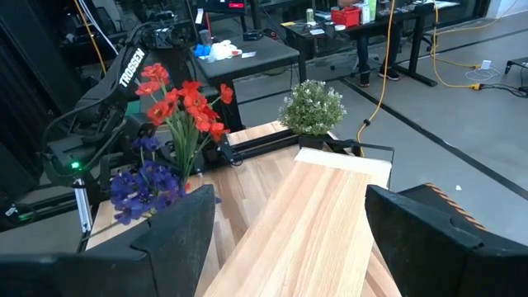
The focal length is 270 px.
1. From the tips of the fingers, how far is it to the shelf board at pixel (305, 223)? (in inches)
Around 14.0 in.
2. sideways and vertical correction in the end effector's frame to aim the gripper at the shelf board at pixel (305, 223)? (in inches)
2.0 in right / 8.5 in down.
